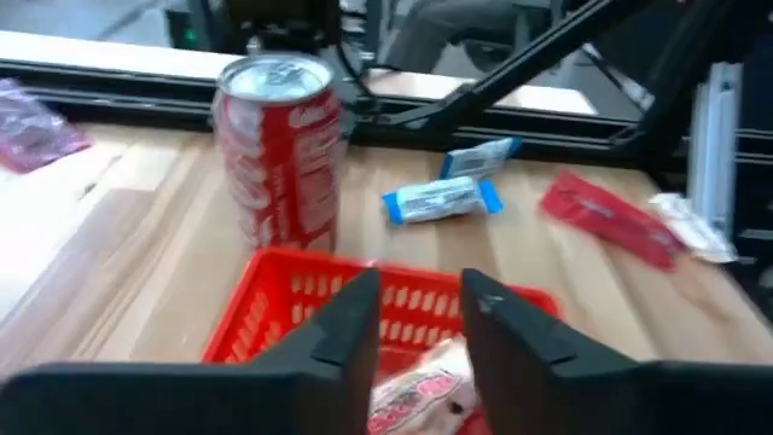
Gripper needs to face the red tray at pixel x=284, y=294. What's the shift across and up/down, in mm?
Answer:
65 mm left, 51 mm down.
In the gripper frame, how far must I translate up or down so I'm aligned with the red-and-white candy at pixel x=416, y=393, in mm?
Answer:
81 mm down.
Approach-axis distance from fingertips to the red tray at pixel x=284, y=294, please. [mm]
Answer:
83 mm.
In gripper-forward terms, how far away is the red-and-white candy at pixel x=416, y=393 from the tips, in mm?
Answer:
46 mm.
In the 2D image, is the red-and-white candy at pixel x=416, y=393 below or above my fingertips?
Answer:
Below.
